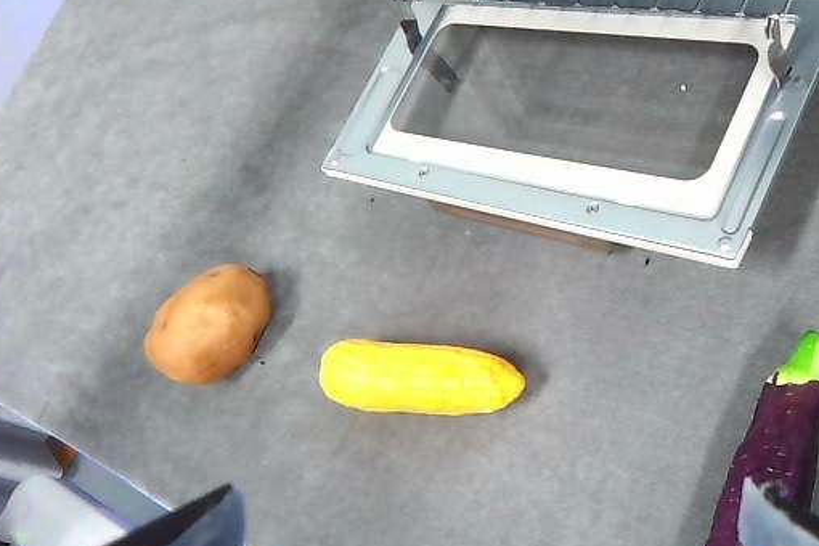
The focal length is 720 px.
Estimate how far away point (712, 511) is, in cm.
36.5
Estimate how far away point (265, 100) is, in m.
0.613
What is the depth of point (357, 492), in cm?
45.2
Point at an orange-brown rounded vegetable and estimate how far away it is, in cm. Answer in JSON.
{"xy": [206, 331], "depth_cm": 48.4}
